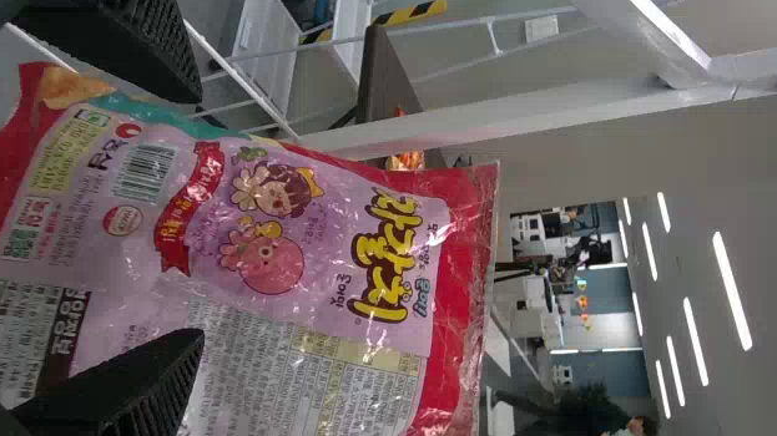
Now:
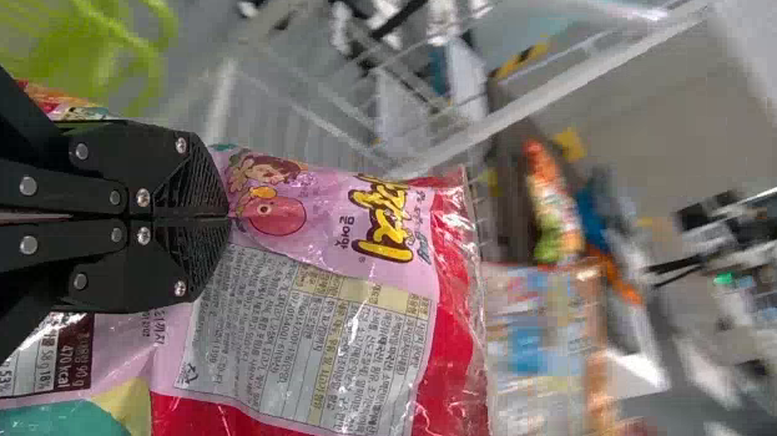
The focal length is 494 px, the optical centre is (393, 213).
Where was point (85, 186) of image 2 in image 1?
on the gripper
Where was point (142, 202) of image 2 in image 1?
moved
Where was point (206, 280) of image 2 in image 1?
moved
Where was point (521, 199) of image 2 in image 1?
hidden
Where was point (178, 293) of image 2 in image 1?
moved
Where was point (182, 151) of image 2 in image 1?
moved
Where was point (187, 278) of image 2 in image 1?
moved
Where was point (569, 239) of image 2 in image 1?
hidden
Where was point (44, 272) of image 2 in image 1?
on the gripper
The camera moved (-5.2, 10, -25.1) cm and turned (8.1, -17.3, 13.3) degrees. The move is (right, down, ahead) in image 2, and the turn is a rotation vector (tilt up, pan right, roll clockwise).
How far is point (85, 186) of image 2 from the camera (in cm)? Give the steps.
Match in image 1: it moves with the camera, so can't triangulate
Estimated depth ≈ 10.5 cm
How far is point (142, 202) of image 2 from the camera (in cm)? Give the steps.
Match in image 1: it moved, so can't triangulate
Estimated depth ≈ 12.4 cm
